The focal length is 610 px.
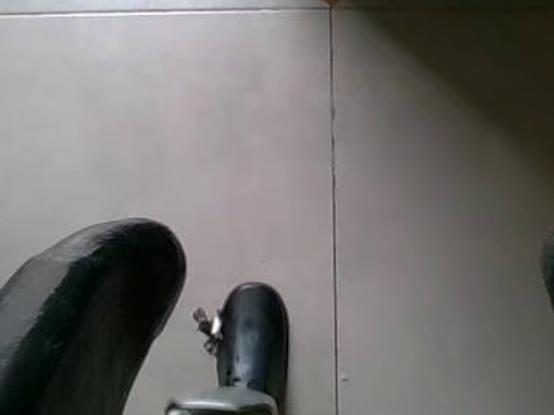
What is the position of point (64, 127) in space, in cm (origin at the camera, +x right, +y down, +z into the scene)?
(-22.9, -8.7, 66.2)

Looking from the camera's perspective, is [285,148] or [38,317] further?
[285,148]

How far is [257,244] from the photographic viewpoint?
65.1cm

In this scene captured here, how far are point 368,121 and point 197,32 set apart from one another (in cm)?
21.0

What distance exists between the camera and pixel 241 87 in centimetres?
65.5

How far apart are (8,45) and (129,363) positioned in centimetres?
66.8

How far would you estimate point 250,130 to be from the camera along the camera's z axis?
2.144 feet

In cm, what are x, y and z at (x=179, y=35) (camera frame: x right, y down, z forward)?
(-10.6, -18.9, 65.9)

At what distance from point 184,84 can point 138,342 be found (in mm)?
590

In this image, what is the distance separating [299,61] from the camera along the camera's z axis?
0.654 m

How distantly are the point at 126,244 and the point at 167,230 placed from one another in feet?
0.048

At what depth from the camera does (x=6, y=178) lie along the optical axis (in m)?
0.664

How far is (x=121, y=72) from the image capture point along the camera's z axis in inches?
26.01

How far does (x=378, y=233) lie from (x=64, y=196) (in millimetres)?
338

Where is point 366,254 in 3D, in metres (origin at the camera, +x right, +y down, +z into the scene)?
(0.095, 0.049, 0.646)

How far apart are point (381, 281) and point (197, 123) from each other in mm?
260

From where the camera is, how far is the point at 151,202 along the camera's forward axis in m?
0.656

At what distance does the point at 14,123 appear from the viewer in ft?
2.181

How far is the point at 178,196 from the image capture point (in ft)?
2.147
